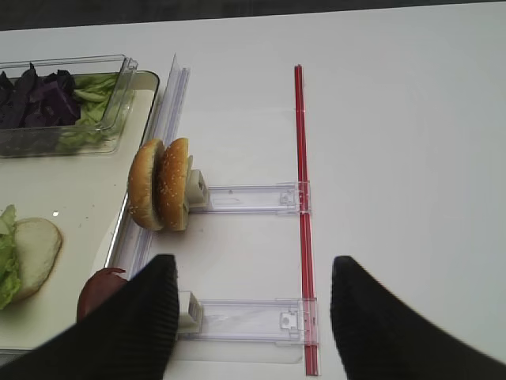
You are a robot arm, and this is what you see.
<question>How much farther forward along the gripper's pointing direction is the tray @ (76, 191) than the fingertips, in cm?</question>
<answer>Close to 30.7cm.</answer>
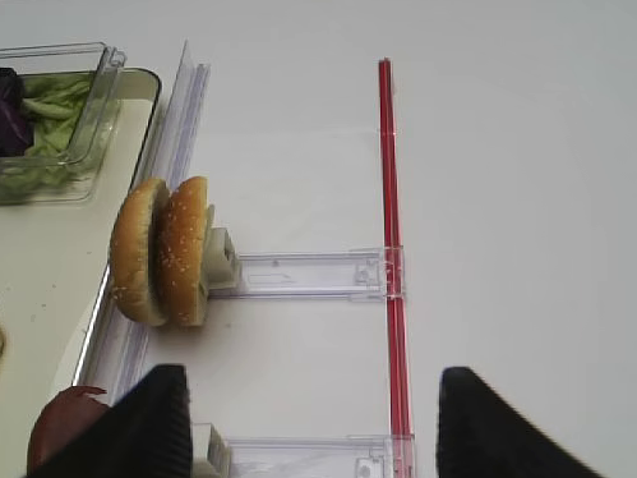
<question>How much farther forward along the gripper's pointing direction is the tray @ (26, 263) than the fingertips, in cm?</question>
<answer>Close to 30.8cm.</answer>
